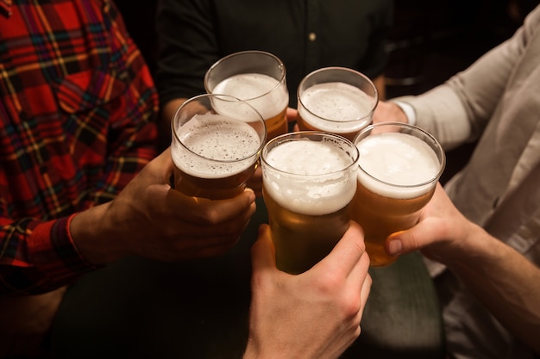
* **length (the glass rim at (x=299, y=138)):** 3.4 in
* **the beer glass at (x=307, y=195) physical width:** 3.2 in
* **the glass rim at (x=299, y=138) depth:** 24.1 in
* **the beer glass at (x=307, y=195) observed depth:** 22.2 in
